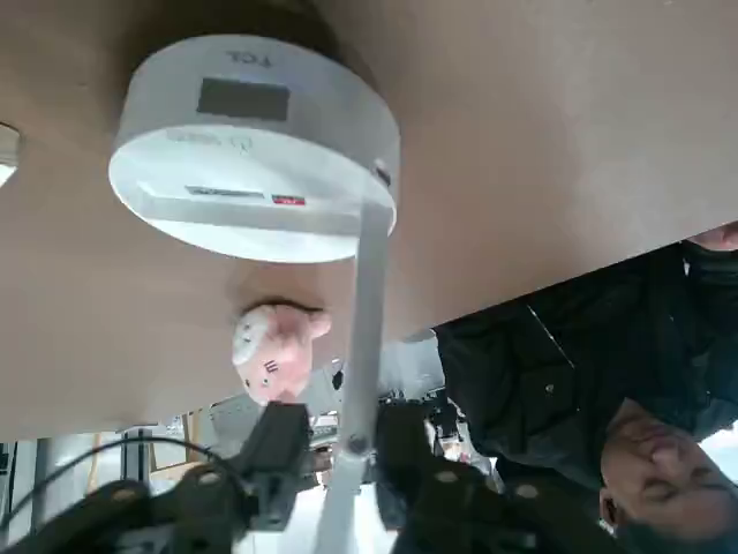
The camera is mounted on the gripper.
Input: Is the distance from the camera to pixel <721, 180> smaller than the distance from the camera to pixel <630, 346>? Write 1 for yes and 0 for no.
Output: 1
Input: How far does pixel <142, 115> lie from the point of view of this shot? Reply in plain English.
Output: Its depth is about 14.1 cm.
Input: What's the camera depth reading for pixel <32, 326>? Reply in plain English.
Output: Approximately 36.3 cm.
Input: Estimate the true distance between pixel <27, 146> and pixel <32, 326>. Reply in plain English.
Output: Around 23.2 cm, point to point.
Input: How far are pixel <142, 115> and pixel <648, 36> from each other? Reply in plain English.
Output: My estimate is 22.0 cm.
